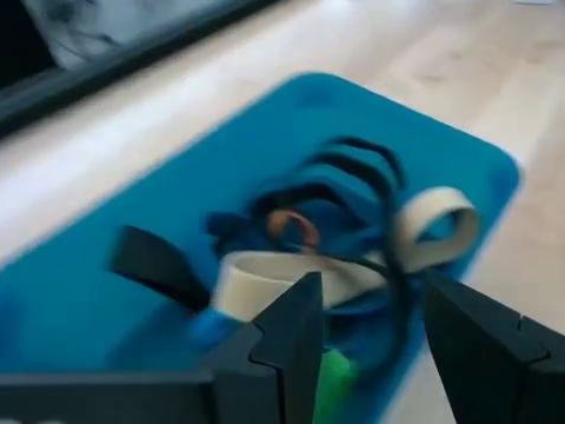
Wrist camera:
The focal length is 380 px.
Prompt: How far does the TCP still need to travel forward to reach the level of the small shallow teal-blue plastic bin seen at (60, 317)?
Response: About 48 millimeters.

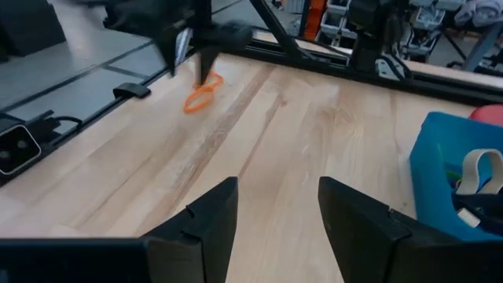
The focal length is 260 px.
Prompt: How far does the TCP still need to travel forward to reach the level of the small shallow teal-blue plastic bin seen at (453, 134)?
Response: About 219 millimeters.

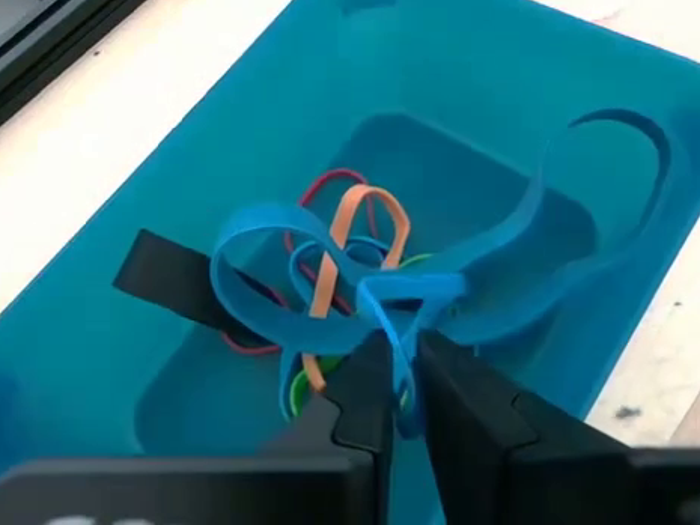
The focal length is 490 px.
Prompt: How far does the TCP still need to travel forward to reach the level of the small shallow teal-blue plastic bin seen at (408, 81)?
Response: About 106 millimeters.

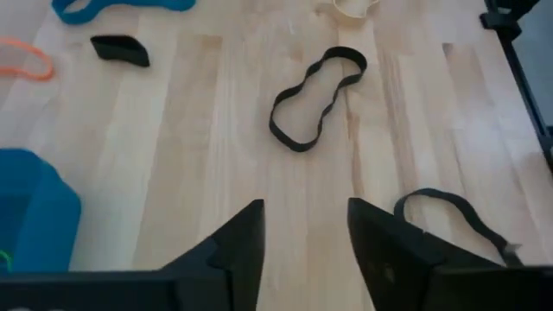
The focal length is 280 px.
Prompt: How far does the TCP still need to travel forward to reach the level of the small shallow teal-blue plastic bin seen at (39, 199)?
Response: About 55 millimeters.

